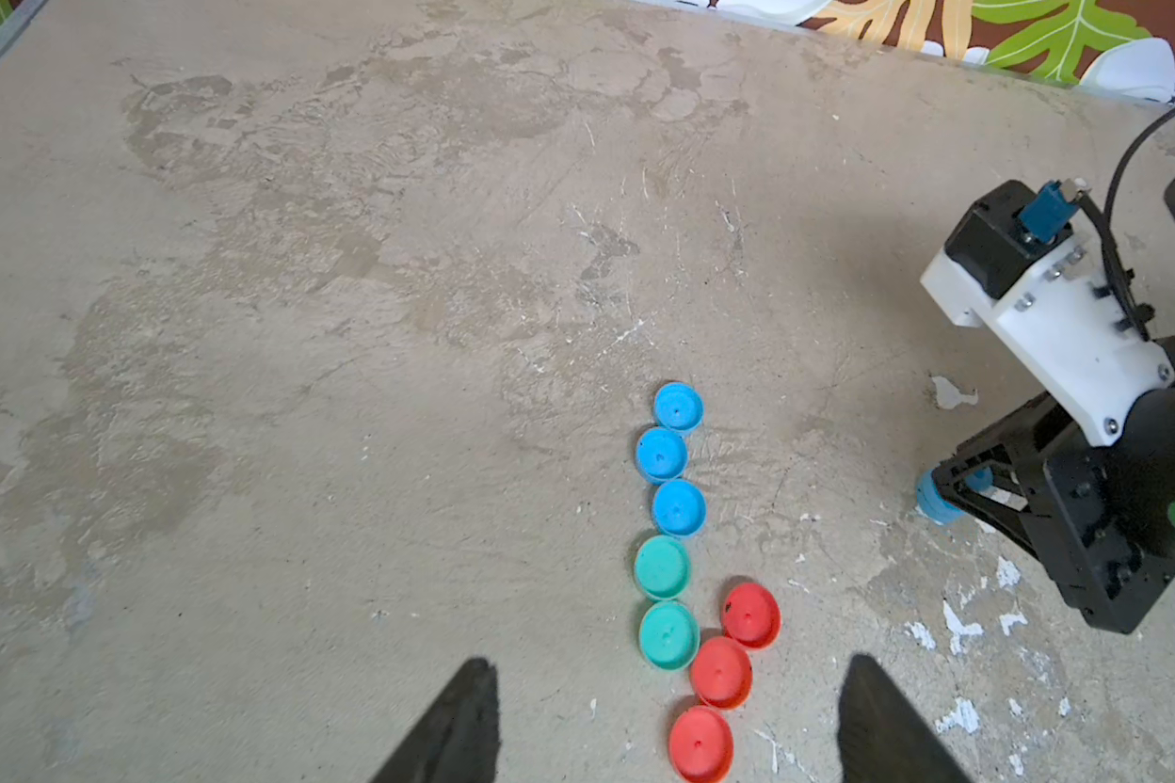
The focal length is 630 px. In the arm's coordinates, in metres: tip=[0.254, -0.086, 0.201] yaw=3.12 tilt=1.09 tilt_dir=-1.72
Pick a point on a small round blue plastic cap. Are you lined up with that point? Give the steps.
Small round blue plastic cap: pixel (680, 506)
Where the gripper would land if lowered vertically: (564, 761)
Error right in the picture ≈ 0.046 m
Error up in the picture ≈ 0.098 m
Picture right, in the arm's axes = (cos(yaw), sin(yaw)) = (cos(3.12), sin(3.12)) = (-1.000, 0.022)
Picture up, in the arm's axes = (-sin(yaw), cos(yaw)) = (-0.022, -1.000)
Move = error right × picture right + error up × picture up = 0.046 × (-1.000, 0.022) + 0.098 × (-0.022, -1.000) = (-0.048, -0.097) m
New position = tip + move = (0.254, -0.086) + (-0.048, -0.097) = (0.206, -0.183) m
Distance to move = √((-0.048)² + (-0.097)²) = 0.108 m
Lined up (within 0.02 m)? 0.108 ≥ 0.02, so no
